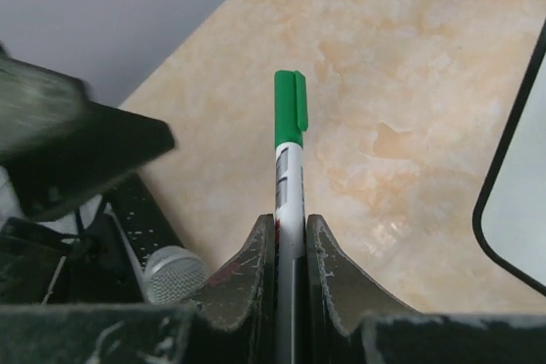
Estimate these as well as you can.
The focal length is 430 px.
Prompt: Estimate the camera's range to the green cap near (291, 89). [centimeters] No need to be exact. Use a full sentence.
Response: Relative to the camera, the green cap near (291, 89) sits at a depth of 17 centimeters.

